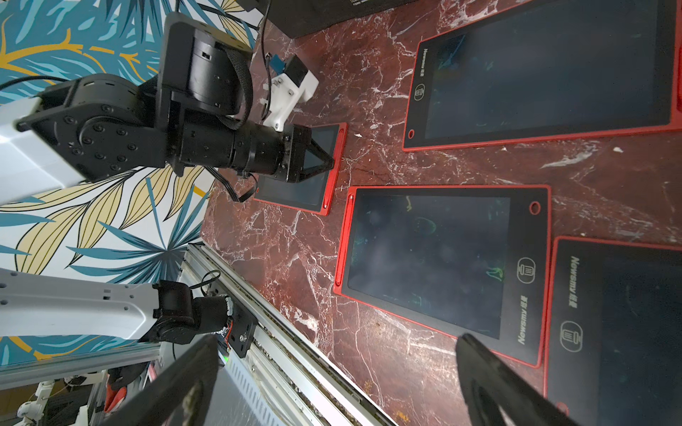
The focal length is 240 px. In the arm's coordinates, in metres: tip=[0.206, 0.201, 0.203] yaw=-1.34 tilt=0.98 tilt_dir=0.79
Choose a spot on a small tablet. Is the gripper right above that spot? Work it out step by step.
Small tablet: at (444, 252)
Where the gripper would land: (455, 315)
Error right in the image ~ -0.003 m
Error up in the image ~ 0.058 m
Image right, in the arm's axes = (cos(yaw), sin(yaw)) = (cos(-1.34), sin(-1.34)) = (0.229, -0.973)
Image up, in the arm's axes = (-sin(yaw), cos(yaw)) = (0.973, 0.229)
Move = error right * image right + error up * image up = -0.003 * (0.229, -0.973) + 0.058 * (0.973, 0.229) = (0.056, 0.016) m
Goal = tip + move = (0.206, 0.201) + (0.056, 0.016) = (0.262, 0.217) m
Length of the move = sqrt(0.056**2 + 0.016**2) = 0.058 m
Lined up (within 0.02 m)? 0.058 >= 0.02, so no
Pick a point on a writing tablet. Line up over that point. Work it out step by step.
Writing tablet: at (557, 68)
Where the gripper would land: (455, 315)
Error right in the image ~ 0.119 m
Error up in the image ~ 0.204 m
Image right, in the arm's axes = (cos(yaw), sin(yaw)) = (cos(-1.34), sin(-1.34)) = (0.229, -0.973)
Image up, in the arm's axes = (-sin(yaw), cos(yaw)) = (0.973, 0.229)
Move = error right * image right + error up * image up = 0.119 * (0.229, -0.973) + 0.204 * (0.973, 0.229) = (0.226, -0.069) m
Goal = tip + move = (0.206, 0.201) + (0.226, -0.069) = (0.432, 0.132) m
Length of the move = sqrt(0.226**2 + (-0.069)**2) = 0.236 m
Lined up to begin with (within 0.02 m)? 0.236 >= 0.02, so no
